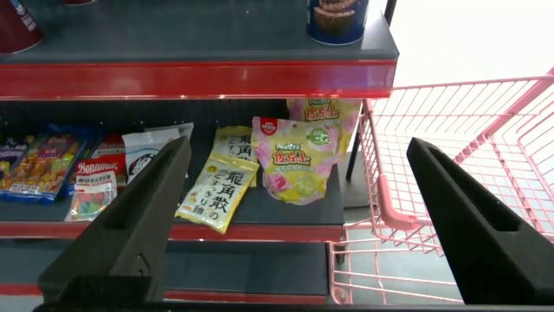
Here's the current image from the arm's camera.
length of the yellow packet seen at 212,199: 18 centimetres
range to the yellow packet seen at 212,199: 65 centimetres
